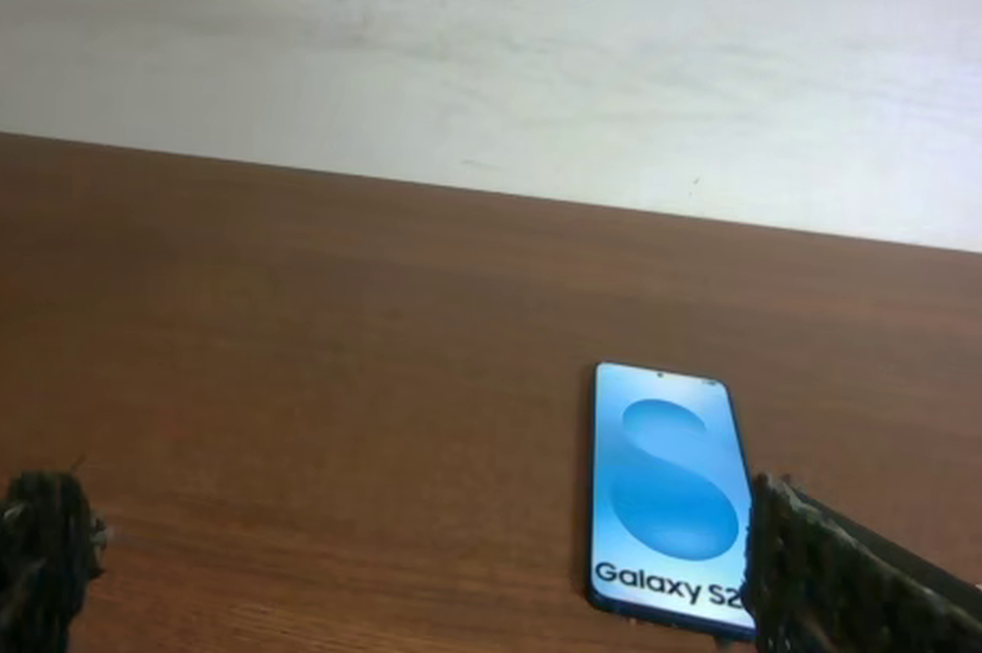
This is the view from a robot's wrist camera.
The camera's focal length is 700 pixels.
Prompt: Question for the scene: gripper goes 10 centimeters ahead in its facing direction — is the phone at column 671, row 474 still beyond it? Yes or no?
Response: Yes

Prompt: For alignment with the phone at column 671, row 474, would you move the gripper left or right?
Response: Right

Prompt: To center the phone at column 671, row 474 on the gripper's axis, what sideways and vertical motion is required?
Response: 11.5 centimeters to the right, 16.2 centimeters down

